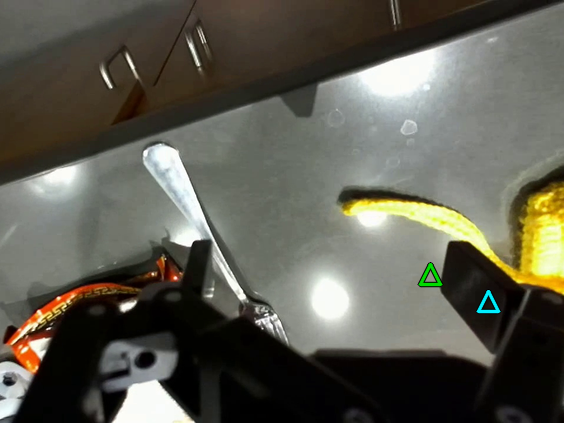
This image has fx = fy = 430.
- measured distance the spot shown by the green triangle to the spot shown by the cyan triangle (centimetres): 18.1
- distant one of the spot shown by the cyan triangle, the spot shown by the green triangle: spot shown by the green triangle
